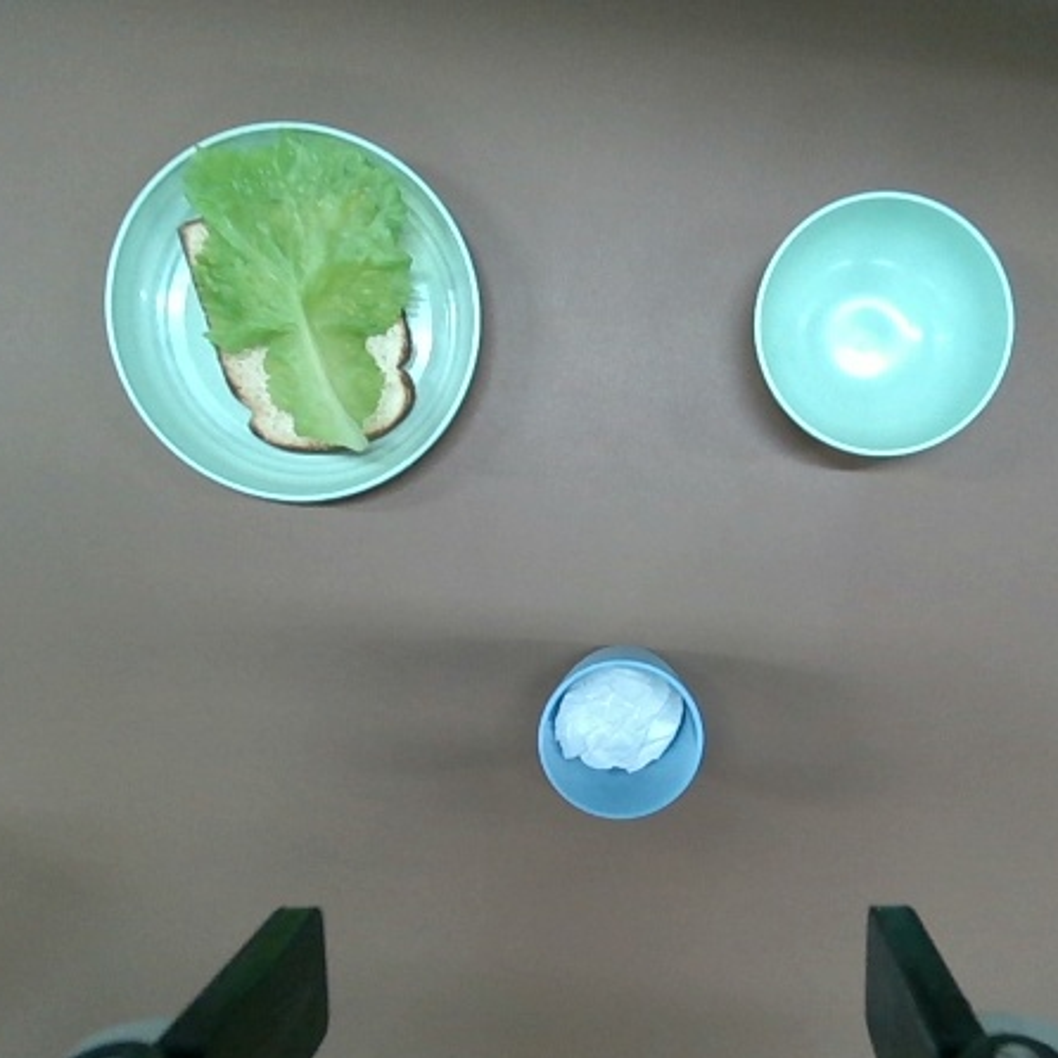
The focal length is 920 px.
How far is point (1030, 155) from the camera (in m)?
0.52
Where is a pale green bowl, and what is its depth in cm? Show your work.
Pixel: (883, 302)
Opposite edges: (791, 416), (977, 230)
Size in pixels = √((977 − 791)² + (416 − 230)²) = 263 px
Actual size ≈ 13.3 cm
Distance = focal length × actual size / size in pixels = 920 × 13.3 / 263 = 46.5 cm
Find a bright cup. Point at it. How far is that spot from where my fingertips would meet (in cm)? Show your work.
Where the fingertips would meet: pixel (599, 927), depth ≈ 16.4 cm
Bright cup: pixel (641, 793), depth ≈ 47.8 cm
Forward = object depth − fingertip depth = 47.8 − 16.4 = 31.4 cm
Right of the fingertips ≈ 0.2 cm
Down from the fingertips ≈ 4.9 cm
Distance = √(forward² + right² + down²) = √(31.4² + 0.2² + 4.9²) = 31.8 cm
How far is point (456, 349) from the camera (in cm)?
50.9
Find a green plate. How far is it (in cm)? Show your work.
Pixel: (157, 326)
Opposite edges: (112, 252), (474, 372)
Size in pixels = √((474 − 112)² + (372 − 252)²) = 381 px
Actual size ≈ 20.3 cm
Distance = focal length × actual size / size in pixels = 920 × 20.3 / 381 = 49.0 cm
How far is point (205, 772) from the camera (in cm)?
54.2
